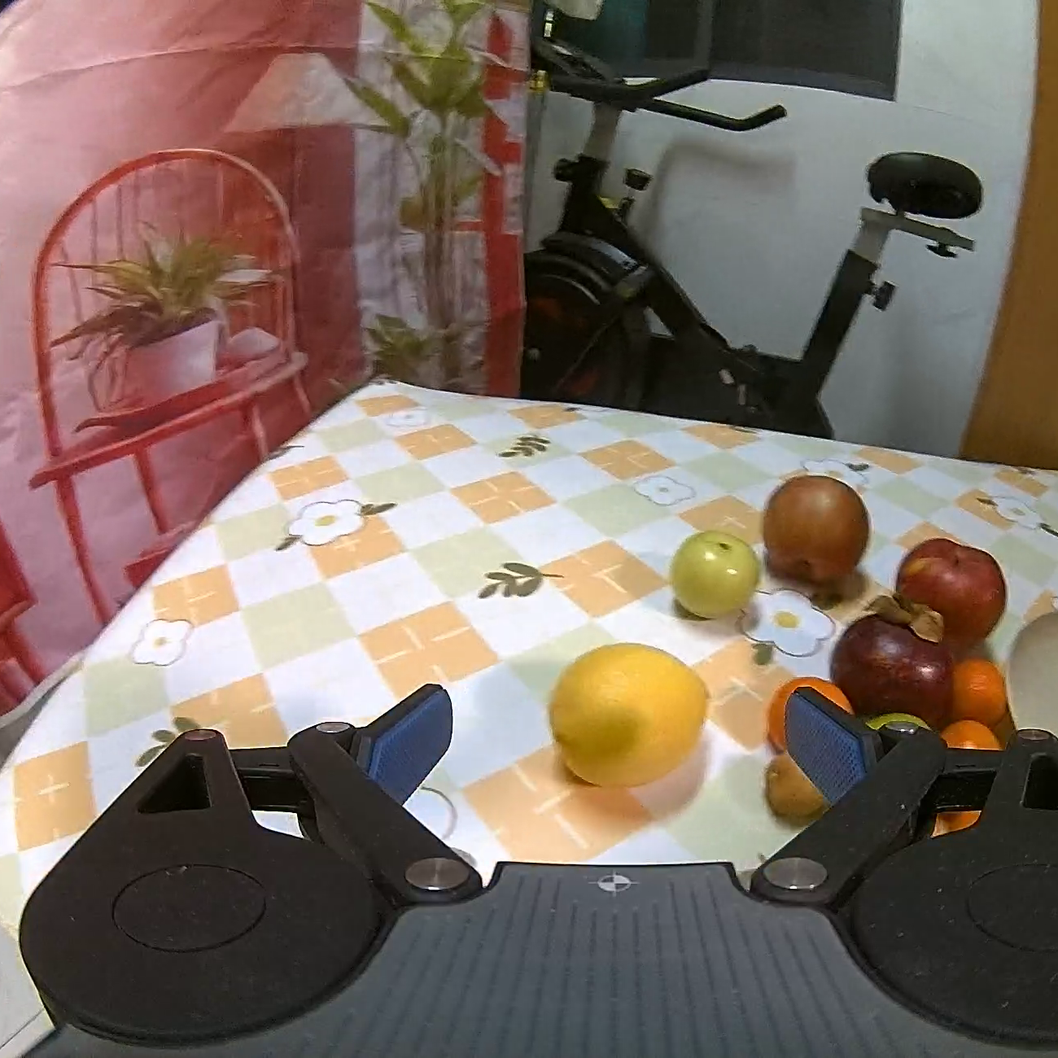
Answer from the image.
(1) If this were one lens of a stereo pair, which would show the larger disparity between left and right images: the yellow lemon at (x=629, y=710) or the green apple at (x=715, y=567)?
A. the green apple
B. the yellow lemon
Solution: B
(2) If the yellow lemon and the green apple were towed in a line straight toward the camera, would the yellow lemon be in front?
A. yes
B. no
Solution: A
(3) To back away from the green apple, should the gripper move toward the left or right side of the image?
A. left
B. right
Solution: A
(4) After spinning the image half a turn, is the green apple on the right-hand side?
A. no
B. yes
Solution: A
